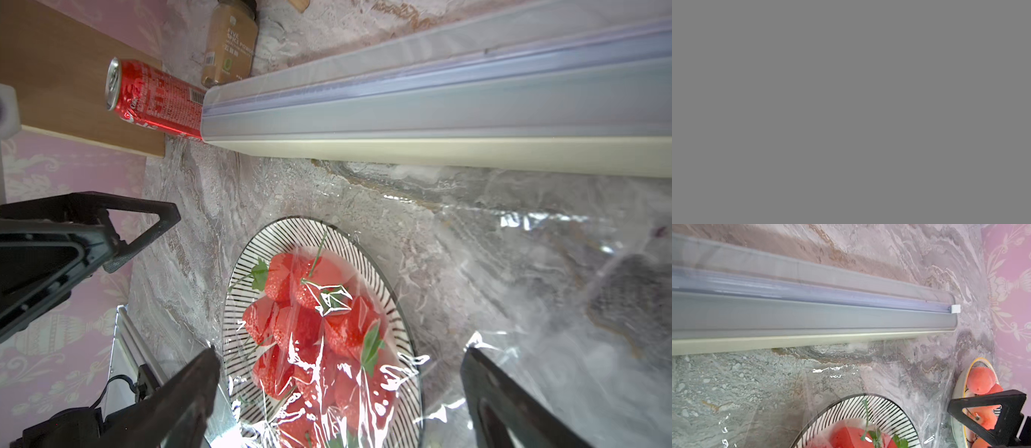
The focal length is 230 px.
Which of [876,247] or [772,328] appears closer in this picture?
[772,328]

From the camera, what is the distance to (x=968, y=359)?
0.490 m

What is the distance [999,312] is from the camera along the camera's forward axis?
2.232 ft

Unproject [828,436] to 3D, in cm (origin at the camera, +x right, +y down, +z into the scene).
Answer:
(-2.1, 8.5, 19.6)

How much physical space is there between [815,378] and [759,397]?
58 mm

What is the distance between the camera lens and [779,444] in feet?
0.619

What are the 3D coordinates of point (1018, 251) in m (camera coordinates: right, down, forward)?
(0.448, -0.210, 0.658)

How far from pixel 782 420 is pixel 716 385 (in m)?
0.061

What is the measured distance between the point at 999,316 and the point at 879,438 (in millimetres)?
627

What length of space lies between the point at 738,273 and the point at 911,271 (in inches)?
11.88

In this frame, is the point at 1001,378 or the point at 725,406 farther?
the point at 1001,378

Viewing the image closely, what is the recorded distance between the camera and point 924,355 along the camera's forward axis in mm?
371

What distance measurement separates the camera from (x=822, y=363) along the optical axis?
234 mm

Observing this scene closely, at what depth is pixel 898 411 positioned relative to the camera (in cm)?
24.5

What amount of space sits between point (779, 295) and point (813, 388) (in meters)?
0.107

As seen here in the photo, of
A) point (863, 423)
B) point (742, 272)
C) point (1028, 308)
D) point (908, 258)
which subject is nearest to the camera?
point (742, 272)

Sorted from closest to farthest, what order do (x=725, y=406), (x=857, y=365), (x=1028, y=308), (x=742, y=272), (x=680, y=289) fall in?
(x=680, y=289), (x=742, y=272), (x=725, y=406), (x=857, y=365), (x=1028, y=308)

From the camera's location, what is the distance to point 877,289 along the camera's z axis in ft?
0.700

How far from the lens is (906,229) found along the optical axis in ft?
1.263

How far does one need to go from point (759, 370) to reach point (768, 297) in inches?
2.98

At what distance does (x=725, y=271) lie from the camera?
0.124 metres

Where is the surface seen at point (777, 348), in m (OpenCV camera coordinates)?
(-0.067, 0.011, 0.203)

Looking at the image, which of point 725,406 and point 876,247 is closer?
point 725,406
